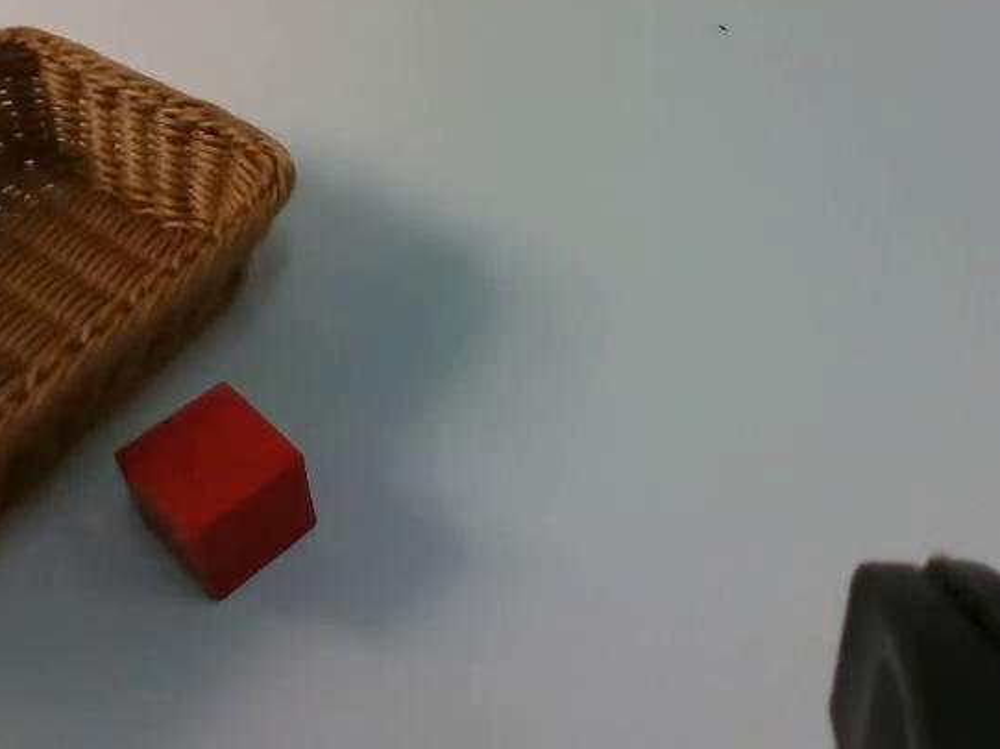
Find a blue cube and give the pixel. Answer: Not in the image.
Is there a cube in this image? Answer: Yep.
